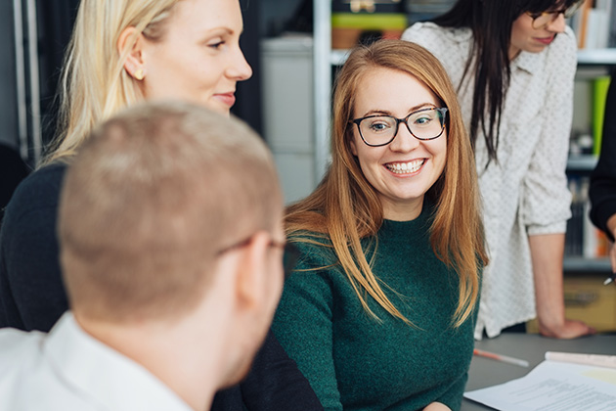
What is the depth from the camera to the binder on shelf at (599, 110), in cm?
299.0
